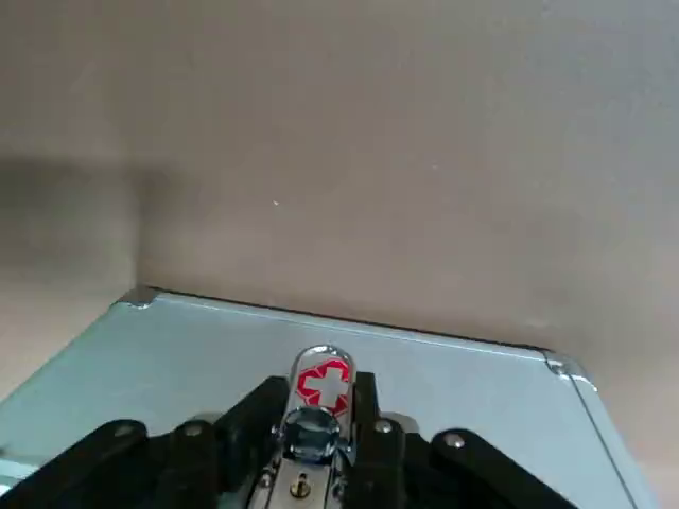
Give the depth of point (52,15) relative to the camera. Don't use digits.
seventeen centimetres
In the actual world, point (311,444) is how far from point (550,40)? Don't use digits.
seventeen centimetres
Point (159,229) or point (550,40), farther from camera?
point (159,229)
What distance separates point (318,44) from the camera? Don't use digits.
seventeen centimetres
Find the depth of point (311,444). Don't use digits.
thirteen centimetres
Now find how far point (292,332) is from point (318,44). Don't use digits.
thirteen centimetres
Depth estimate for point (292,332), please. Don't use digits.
twenty centimetres
